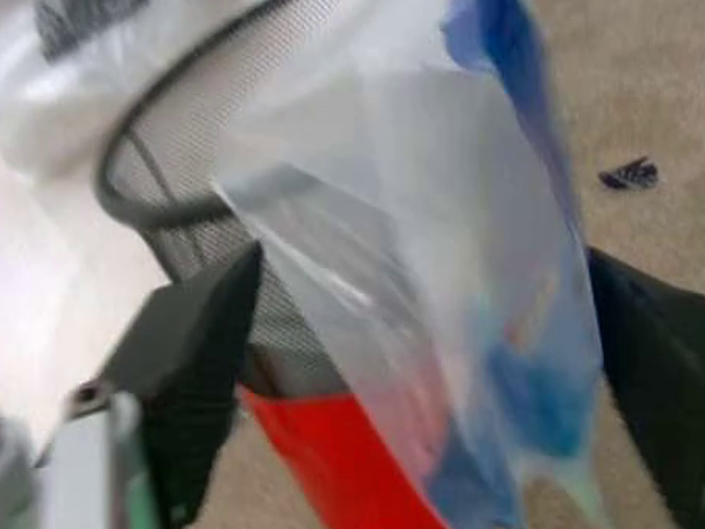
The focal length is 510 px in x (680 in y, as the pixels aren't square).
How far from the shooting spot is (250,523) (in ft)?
1.44

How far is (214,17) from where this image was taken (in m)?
0.50

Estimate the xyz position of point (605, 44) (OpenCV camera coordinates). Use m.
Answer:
(0.369, -0.240, 0.720)

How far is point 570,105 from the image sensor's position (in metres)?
0.66

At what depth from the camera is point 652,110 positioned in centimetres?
58.8

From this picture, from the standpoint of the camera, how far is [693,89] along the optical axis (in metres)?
0.58

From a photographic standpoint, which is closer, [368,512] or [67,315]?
[368,512]

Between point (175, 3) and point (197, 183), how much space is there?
0.649ft

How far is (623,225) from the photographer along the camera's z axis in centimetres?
49.3

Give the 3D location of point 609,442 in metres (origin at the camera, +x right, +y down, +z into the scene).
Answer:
(0.188, 0.098, 0.360)

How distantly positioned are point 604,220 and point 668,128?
13.7 centimetres

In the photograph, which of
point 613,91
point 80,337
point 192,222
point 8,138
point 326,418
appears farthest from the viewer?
point 613,91

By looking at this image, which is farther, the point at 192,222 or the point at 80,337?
the point at 80,337

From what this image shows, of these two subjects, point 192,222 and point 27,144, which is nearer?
point 192,222

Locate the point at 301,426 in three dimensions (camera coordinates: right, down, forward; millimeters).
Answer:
(-29, 70, 294)

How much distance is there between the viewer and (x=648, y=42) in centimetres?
68.0

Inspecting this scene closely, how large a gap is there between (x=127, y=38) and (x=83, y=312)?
20.4 cm

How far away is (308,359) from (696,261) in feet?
1.22

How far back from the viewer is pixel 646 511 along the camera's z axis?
0.32m

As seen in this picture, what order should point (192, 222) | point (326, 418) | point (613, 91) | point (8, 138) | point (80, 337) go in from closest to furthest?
point (192, 222) < point (326, 418) < point (8, 138) < point (80, 337) < point (613, 91)

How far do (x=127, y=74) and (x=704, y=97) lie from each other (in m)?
0.62

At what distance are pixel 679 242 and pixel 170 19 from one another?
498mm

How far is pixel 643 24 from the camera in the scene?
2.353 ft
